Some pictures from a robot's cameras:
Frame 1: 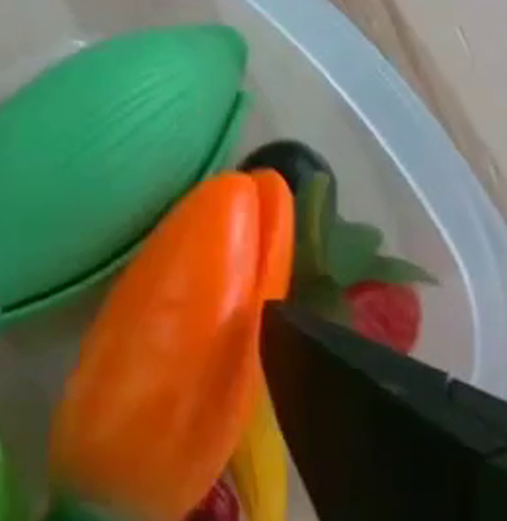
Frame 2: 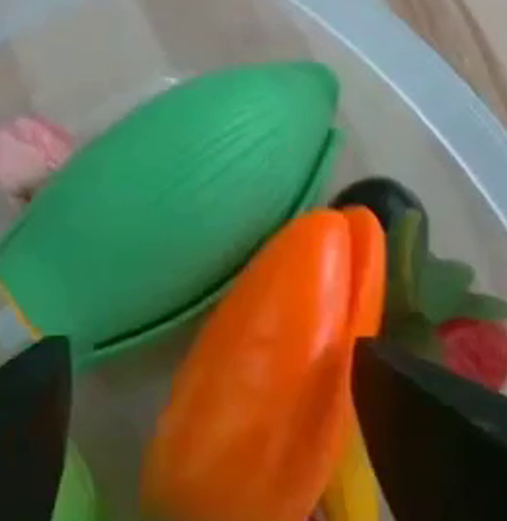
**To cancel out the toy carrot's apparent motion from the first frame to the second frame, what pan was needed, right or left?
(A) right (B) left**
A

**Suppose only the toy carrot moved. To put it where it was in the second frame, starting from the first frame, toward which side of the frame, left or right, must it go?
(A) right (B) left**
A

